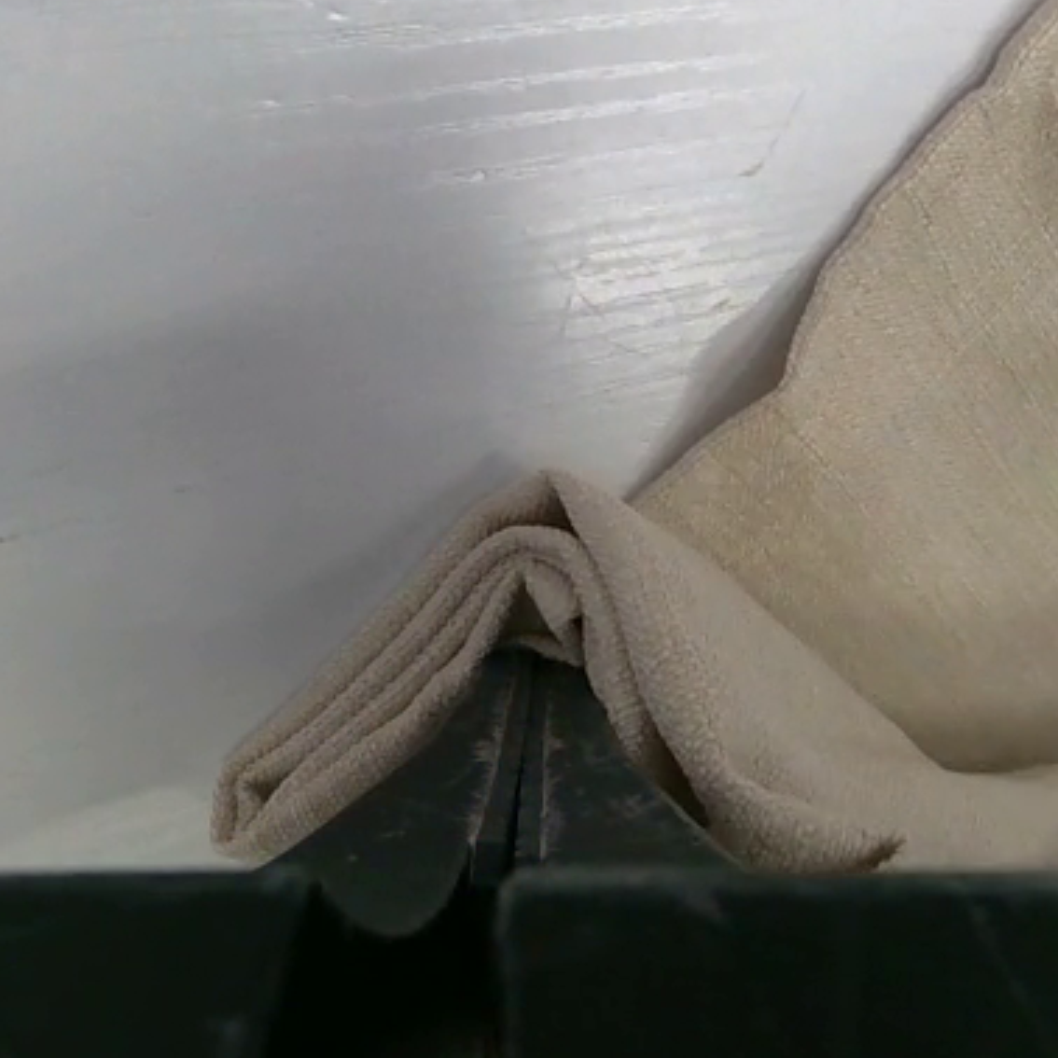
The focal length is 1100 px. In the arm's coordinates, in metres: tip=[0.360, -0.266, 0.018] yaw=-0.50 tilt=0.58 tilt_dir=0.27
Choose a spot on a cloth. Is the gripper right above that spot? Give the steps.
Cloth: pixel (1009, 594)
Spot straight below the gripper: (518, 649)
Offset right in the picture ≈ 0.093 m
Offset up in the picture ≈ -0.014 m, ignoring height (the point only appears above the landing spot because of the viewpoint)
Picture right, in the arm's axes = (cos(yaw), sin(yaw)) = (cos(-0.50), sin(-0.50)) = (0.878, -0.479)
Picture up, in the arm's axes = (-sin(yaw), cos(yaw)) = (0.479, 0.878)
Move = offset right × picture right + offset up × picture up = 0.093 × (0.878, -0.479) + (-0.014) × (0.479, 0.878) = (0.075, -0.057) m
Target = tip + move = (0.360, -0.266) + (0.075, -0.057) = (0.435, -0.323) m
Length of the move = √(0.075² + (-0.057)²) = 0.094 m
Lined up (within 0.02 m)? 0.094 ≥ 0.02, so no
